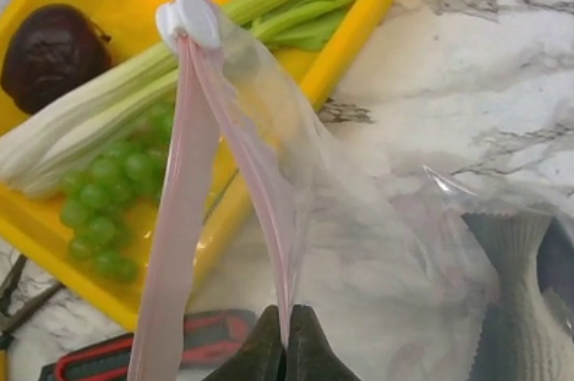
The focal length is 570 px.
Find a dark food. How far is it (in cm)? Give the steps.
Location: (58, 51)
Edges: (0, 82), (94, 26)
Size in pixels = √((94 - 0)² + (82 - 26)²) = 109 px
Real size ≈ 8.1 cm
Distance = focal length · real size / size in pixels = 570 · 8.1 / 109 = 42.4 cm
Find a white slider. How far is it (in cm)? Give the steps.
Location: (190, 15)
Edges: (158, 26), (214, 17)
Size in pixels = √((214 - 158)² + (26 - 17)²) = 57 px
Real size ≈ 1.5 cm
Distance = focal length · real size / size in pixels = 570 · 1.5 / 57 = 15.0 cm
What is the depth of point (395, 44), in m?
0.43
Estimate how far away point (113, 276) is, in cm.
39.3
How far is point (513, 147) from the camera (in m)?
0.40
